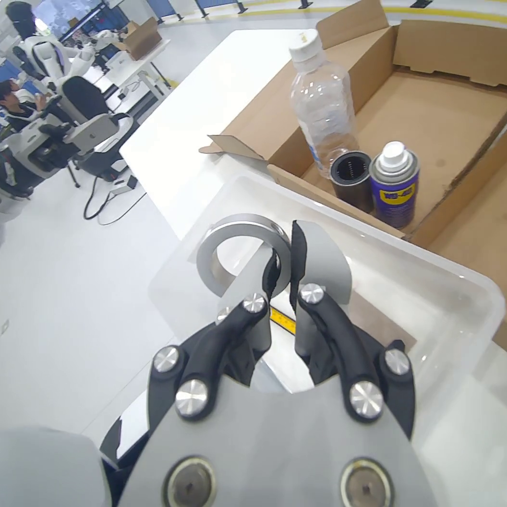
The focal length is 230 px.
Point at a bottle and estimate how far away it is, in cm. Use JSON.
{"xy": [321, 102], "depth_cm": 23.5}
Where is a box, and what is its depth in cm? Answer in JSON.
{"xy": [434, 125], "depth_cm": 31.5}
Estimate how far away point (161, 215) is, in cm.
182.8
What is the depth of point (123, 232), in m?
1.954
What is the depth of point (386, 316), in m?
0.245
